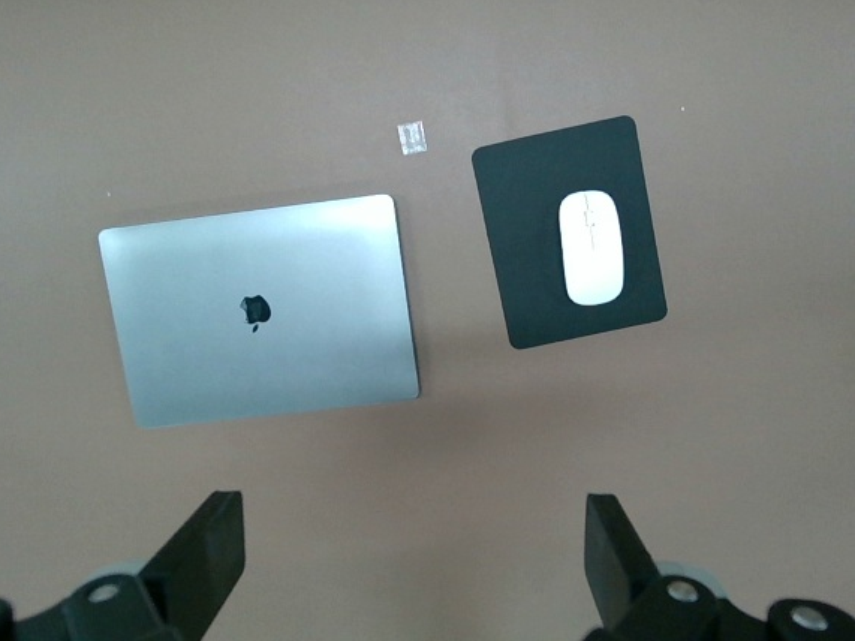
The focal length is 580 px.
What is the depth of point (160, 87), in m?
0.572
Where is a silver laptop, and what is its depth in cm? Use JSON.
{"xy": [259, 312], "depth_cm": 58.7}
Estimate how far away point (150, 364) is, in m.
0.598
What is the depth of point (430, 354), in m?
0.600
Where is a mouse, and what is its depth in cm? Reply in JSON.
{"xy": [592, 247], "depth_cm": 56.7}
